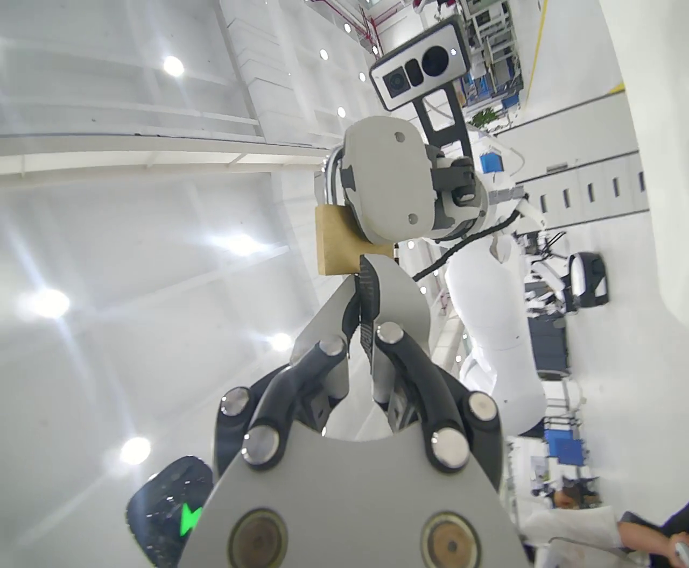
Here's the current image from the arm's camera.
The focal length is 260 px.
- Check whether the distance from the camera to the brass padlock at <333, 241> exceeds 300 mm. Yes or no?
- no
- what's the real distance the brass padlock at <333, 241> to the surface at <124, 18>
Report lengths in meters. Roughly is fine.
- The distance is about 4.50 m.
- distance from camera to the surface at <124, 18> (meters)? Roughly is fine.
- The depth is 2.52 m.
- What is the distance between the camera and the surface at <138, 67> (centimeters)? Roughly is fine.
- Close to 263 cm.
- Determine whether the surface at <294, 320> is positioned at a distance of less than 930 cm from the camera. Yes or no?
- yes
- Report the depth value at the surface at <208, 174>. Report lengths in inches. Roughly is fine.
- Somewhere near 116 in.
